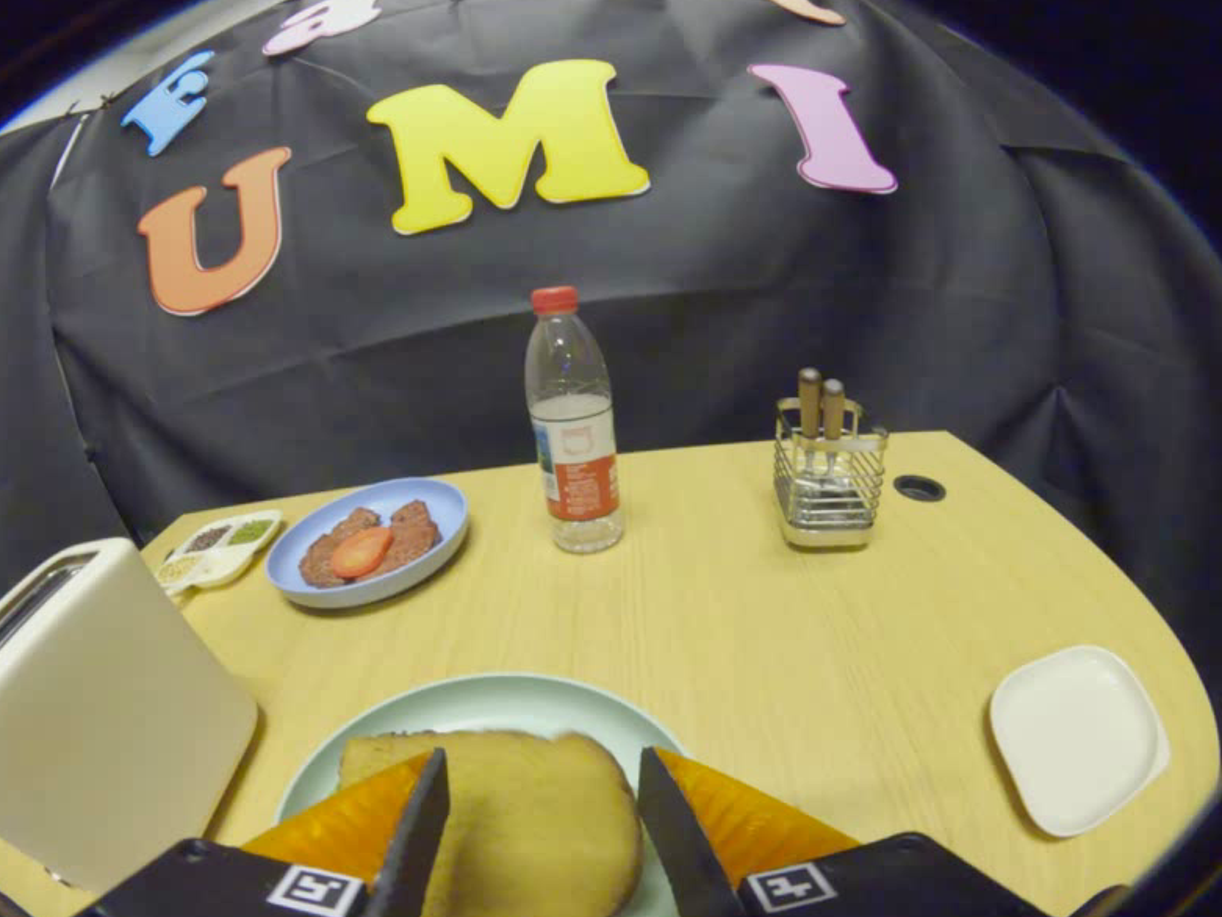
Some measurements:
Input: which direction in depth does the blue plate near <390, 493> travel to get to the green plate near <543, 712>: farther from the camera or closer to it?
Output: Closer
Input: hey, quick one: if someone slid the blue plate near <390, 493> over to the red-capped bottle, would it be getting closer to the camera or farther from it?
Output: Closer
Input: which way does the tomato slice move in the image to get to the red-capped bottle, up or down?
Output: Up
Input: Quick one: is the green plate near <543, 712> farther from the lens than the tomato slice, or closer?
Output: Closer
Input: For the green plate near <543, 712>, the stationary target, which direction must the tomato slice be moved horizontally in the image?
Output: Right
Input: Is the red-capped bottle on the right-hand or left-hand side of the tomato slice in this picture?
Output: Right
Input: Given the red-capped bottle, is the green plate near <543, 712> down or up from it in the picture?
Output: Down
